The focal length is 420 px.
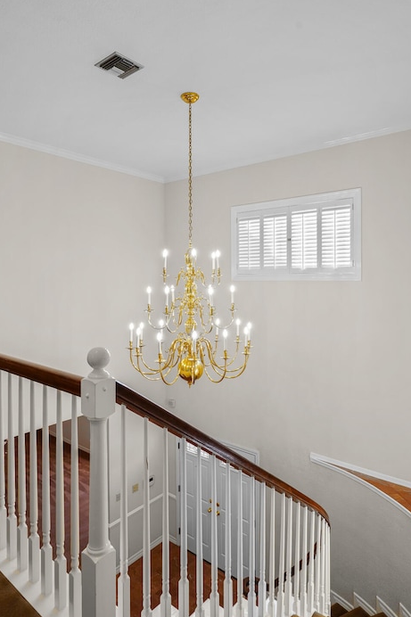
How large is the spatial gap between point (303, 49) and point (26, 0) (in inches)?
61.9

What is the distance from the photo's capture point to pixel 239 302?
16.5 ft

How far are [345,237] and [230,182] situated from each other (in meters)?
1.60

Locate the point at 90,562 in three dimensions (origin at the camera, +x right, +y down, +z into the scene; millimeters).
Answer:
(-373, 819, 1408)

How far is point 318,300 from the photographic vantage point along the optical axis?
4.38 m

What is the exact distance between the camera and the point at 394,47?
2.47 meters

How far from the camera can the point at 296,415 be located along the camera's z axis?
15.2 ft

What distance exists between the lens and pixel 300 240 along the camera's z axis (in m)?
4.46

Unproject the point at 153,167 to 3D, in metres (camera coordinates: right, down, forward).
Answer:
(-0.63, -1.74, 5.10)

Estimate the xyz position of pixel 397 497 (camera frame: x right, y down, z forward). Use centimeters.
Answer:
(170, 167, 382)

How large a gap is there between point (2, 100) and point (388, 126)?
3283mm

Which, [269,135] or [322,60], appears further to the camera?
[269,135]

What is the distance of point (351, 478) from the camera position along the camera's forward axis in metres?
4.21

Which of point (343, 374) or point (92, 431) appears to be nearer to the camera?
point (92, 431)

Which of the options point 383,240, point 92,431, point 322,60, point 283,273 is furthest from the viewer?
point 283,273

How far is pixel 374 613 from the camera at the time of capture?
406cm

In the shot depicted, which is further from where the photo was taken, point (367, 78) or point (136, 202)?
point (136, 202)

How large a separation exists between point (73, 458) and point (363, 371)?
10.8 ft

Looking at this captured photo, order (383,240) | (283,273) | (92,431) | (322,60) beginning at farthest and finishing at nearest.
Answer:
(283,273)
(383,240)
(322,60)
(92,431)

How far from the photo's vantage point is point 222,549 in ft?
18.4

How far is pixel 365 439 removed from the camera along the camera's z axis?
4169 mm

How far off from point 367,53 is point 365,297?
2.17 meters

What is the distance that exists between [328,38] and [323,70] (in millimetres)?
374
